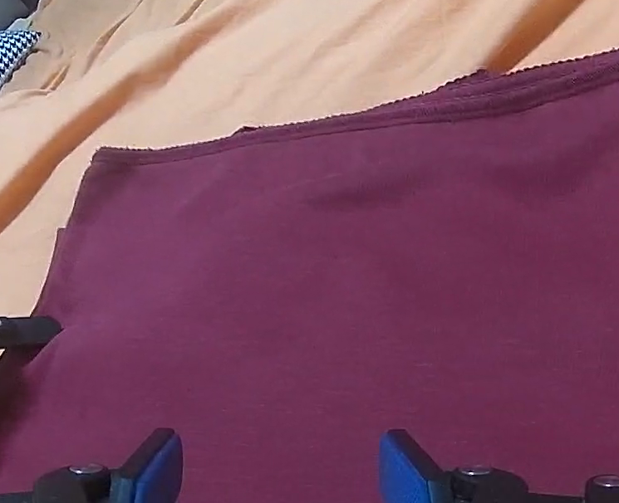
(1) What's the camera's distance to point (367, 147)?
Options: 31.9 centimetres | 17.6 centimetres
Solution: 31.9 centimetres
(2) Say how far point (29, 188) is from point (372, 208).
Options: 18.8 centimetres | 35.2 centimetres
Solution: 35.2 centimetres
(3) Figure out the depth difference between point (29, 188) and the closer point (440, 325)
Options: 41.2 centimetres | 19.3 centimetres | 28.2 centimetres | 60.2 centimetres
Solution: 28.2 centimetres
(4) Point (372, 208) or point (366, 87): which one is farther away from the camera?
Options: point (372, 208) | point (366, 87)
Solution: point (366, 87)
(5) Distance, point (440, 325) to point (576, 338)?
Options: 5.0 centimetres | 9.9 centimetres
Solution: 5.0 centimetres
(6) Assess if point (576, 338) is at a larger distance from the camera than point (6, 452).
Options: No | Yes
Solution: No
